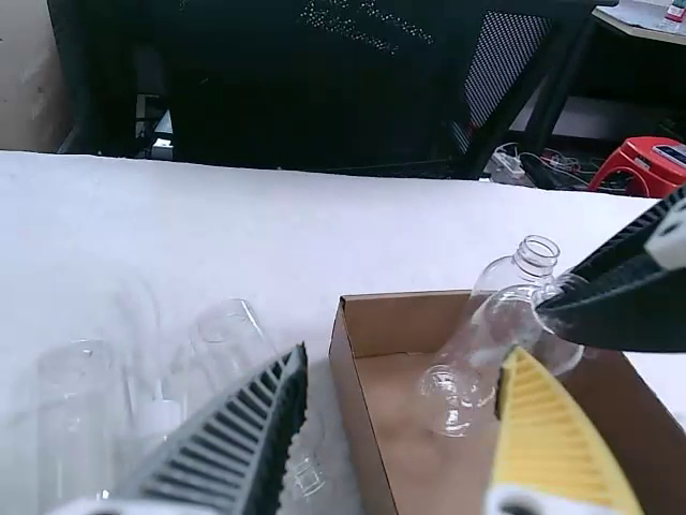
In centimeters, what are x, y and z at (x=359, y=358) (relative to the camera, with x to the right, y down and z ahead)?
(1.1, 6.6, 31.4)

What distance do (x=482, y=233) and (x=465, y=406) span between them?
19.8cm

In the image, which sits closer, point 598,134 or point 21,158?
point 21,158

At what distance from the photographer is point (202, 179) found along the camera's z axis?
1.472 feet

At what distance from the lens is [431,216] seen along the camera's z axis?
1.507 feet

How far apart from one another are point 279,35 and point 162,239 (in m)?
0.275

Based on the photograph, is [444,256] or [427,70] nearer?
[444,256]

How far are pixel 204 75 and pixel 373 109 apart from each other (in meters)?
0.205

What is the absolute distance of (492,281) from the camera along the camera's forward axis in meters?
0.255

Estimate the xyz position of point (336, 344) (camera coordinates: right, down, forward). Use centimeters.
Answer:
(-0.4, 5.2, 28.6)

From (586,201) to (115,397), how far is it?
48.5 cm

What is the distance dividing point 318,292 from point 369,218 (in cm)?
11.3

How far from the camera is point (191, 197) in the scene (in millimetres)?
424

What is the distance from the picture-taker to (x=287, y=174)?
47.9 centimetres

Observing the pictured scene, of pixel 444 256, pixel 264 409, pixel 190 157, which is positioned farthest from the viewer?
pixel 190 157

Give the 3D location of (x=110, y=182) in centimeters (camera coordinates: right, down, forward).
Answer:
(-20.2, -6.5, 42.3)

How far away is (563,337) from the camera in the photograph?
6.13 inches

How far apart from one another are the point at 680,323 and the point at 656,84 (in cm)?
236.5

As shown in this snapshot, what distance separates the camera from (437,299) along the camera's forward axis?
0.298 m

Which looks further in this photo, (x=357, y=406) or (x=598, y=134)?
(x=598, y=134)

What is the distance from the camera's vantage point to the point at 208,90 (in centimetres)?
58.4

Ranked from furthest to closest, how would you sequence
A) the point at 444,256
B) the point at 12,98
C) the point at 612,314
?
1. the point at 12,98
2. the point at 444,256
3. the point at 612,314

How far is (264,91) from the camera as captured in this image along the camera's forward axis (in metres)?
0.568
